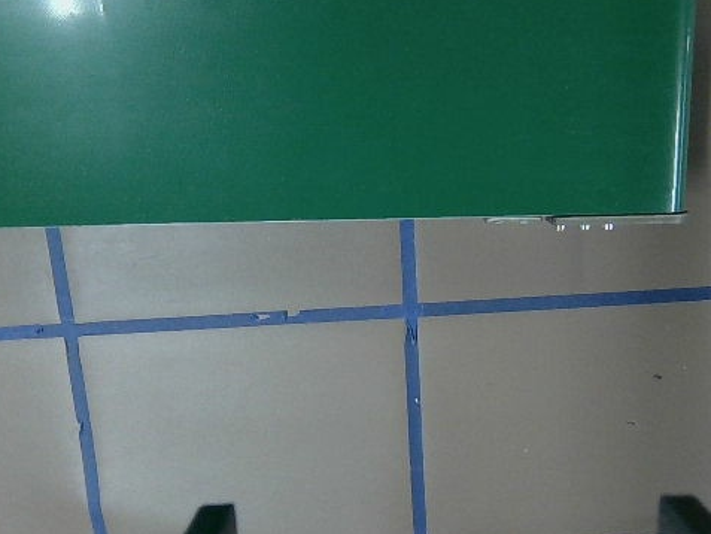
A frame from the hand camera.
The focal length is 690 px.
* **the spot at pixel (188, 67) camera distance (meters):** 0.398
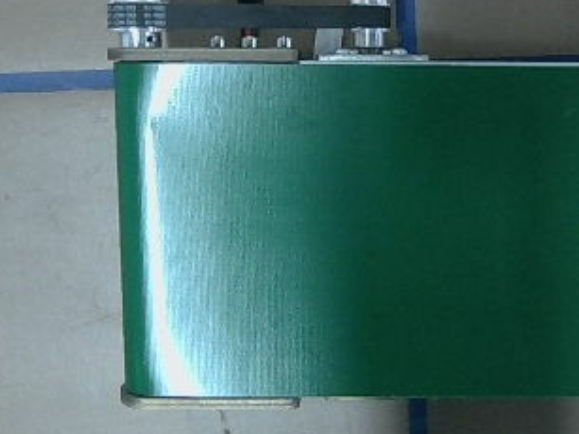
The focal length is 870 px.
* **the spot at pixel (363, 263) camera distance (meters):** 0.387
